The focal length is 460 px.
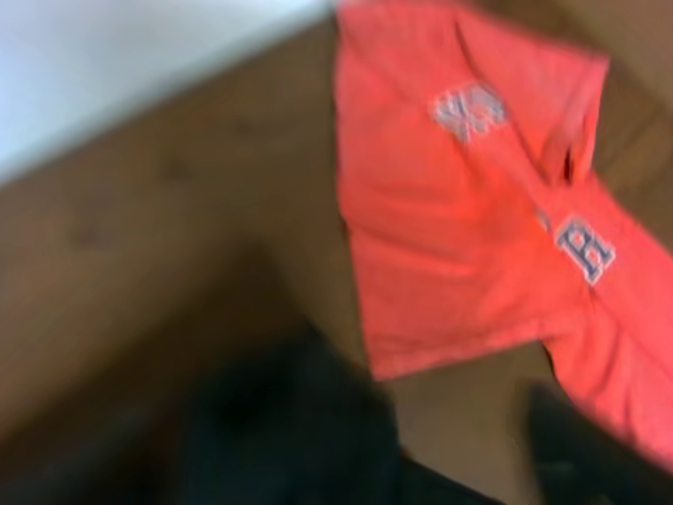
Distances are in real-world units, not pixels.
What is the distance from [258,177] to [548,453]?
35.7 cm

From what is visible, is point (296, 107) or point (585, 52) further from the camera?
point (585, 52)

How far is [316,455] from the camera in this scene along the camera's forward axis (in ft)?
1.105

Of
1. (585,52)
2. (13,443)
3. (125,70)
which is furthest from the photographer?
(585,52)

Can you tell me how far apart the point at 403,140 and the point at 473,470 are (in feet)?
0.928

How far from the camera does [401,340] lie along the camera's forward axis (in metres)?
0.367

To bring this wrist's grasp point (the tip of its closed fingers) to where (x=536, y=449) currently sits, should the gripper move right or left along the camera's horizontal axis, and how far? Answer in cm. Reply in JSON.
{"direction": "right", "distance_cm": 4.1}

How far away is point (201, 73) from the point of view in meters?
0.433

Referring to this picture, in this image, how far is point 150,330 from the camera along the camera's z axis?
362 mm

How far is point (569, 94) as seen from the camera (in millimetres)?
437

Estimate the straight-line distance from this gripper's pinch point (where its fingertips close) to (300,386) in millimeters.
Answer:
271

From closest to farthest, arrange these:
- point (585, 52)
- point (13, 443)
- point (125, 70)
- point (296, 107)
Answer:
point (13, 443) < point (125, 70) < point (296, 107) < point (585, 52)

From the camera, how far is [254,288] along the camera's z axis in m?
0.377

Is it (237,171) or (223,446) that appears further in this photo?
(237,171)

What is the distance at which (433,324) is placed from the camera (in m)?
0.372

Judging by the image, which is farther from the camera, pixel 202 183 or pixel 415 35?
pixel 415 35

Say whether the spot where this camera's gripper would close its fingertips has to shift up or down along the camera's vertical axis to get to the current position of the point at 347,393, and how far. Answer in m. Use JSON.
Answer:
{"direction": "down", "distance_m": 0.076}

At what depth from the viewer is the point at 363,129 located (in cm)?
41.7

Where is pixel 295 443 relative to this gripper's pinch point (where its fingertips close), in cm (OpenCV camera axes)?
(-3.2, 10.8, 24.3)

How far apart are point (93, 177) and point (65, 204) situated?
32 millimetres

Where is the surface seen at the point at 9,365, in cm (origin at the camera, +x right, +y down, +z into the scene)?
(-24.9, 8.6, 34.8)

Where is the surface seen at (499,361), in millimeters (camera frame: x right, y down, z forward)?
(134, 89, 371)

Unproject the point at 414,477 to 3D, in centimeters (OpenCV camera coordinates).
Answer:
(5.9, 17.0, 34.1)

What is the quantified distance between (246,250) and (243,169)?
76 mm

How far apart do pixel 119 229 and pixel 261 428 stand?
202 millimetres

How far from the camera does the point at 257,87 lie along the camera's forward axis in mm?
434

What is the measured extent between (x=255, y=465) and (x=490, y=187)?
301 millimetres
